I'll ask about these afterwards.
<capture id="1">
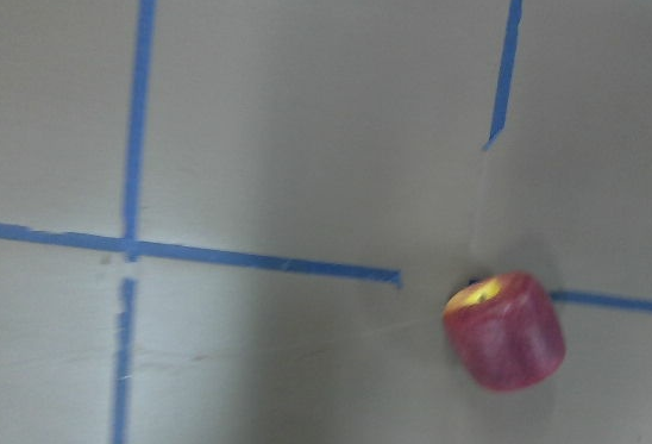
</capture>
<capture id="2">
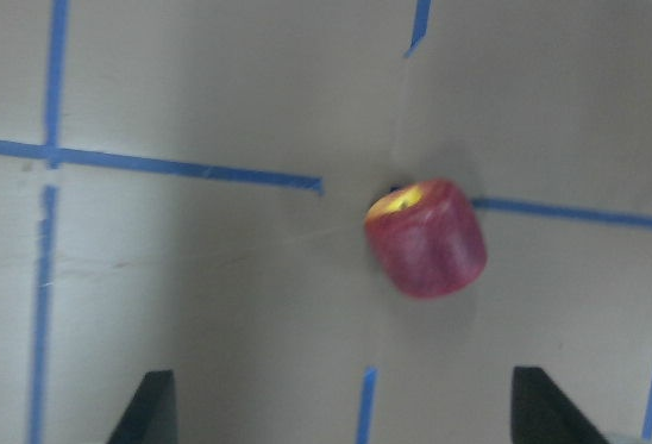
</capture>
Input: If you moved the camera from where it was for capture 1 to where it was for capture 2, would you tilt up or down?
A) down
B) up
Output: A
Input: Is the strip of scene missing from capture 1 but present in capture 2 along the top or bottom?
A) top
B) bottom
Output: B
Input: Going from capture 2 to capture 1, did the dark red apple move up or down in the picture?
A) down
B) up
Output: A
